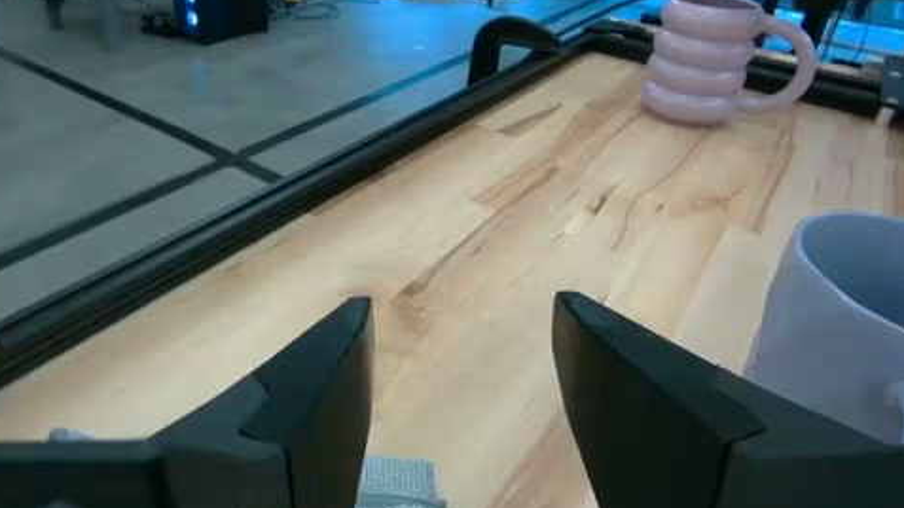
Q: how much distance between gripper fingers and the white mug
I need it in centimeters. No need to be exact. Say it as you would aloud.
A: Sixteen centimetres.
